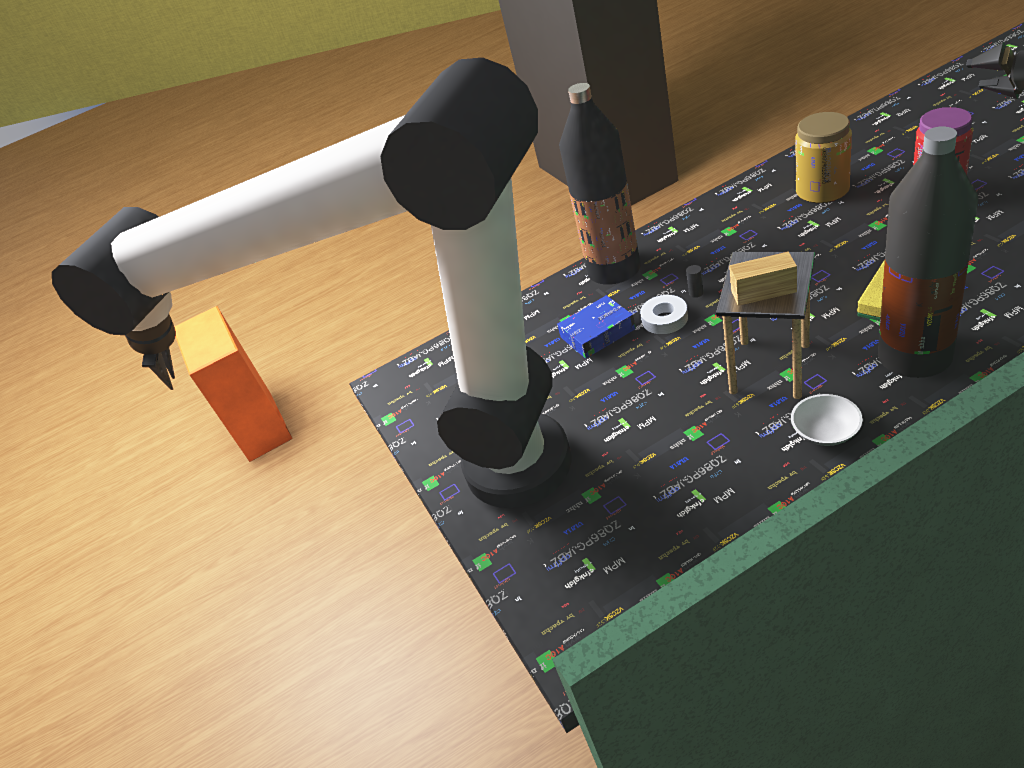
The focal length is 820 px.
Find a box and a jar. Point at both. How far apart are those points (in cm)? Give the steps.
Box: pixel (596, 326), depth: about 121.0 cm
Jar: pixel (823, 157), depth: about 128.0 cm
Offset across the image: about 44.8 cm
Depth offset = 128.0 - 121.0 = 7.0 cm
Straight-line distance = sqrt(offset across the image^2 + depth offset^2) = sqrt(44.8^2 + 7.0^2) = 45.3 cm
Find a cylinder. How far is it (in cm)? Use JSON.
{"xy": [694, 281], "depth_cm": 122.8}
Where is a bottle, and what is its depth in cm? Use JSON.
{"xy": [926, 260], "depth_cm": 91.5}
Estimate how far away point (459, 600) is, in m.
1.693
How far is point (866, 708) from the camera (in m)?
0.717
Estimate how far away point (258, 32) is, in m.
4.354
